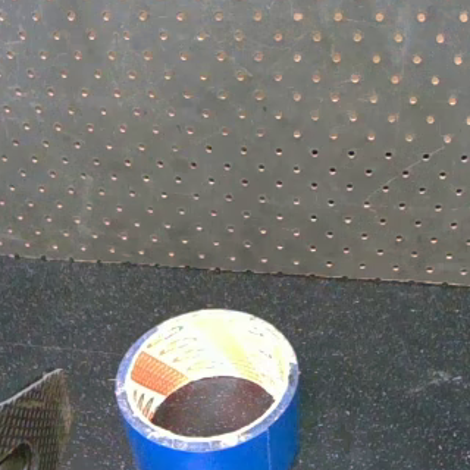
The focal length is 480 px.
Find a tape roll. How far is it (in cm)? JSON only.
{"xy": [213, 344], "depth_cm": 28.4}
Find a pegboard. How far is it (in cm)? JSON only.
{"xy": [458, 121], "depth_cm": 31.5}
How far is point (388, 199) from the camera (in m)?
0.345
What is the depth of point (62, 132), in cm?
35.8
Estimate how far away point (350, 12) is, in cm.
29.5
